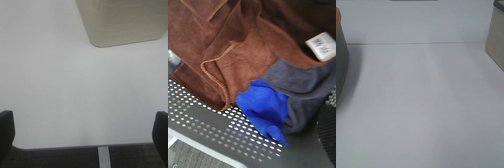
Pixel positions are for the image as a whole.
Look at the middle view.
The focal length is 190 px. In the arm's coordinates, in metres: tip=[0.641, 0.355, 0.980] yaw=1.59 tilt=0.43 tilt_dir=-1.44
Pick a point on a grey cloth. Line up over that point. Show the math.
Grey cloth: pixel (304, 86)
Where the gripper would land: (290, 50)
Offset right in the image ≈ 0.024 m
Offset up in the image ≈ -0.054 m
Image right, in the arm's axes = (cos(yaw), sin(yaw)) = (cos(1.59), sin(1.59)) = (-0.019, 1.000)
Image up, in the arm's axes = (-sin(yaw), cos(yaw)) = (-1.000, -0.019)
Move = offset right · image right + offset up · image up = 0.024 · (-0.019, 1.000) + (-0.054) · (-1.000, -0.019) = (0.054, 0.025) m
Goal = tip + move = (0.641, 0.355) + (0.054, 0.025) = (0.695, 0.380) m
Distance to move = √(0.054² + 0.025²) = 0.060 m
Lined up before the move (within 0.02 m)? 0.060 ≥ 0.02, so no
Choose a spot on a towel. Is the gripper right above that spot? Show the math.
Towel: pixel (234, 35)
Where the gripper would land: (290, 50)
Offset right in the image ≈ -0.082 m
Offset up in the image ≈ 0.011 m
Image right, in the arm's axes = (cos(yaw), sin(yaw)) = (cos(1.59), sin(1.59)) = (-0.019, 1.000)
Image up, in the arm's axes = (-sin(yaw), cos(yaw)) = (-1.000, -0.019)
Move = offset right · image right + offset up · image up = -0.082 · (-0.019, 1.000) + 0.011 · (-1.000, -0.019) = (-0.009, -0.082) m
Goal = tip + move = (0.641, 0.355) + (-0.009, -0.082) = (0.632, 0.273) m
Distance to move = √((-0.009)² + (-0.082)²) = 0.082 m
Lined up (within 0.02 m)? 0.082 ≥ 0.02, so no
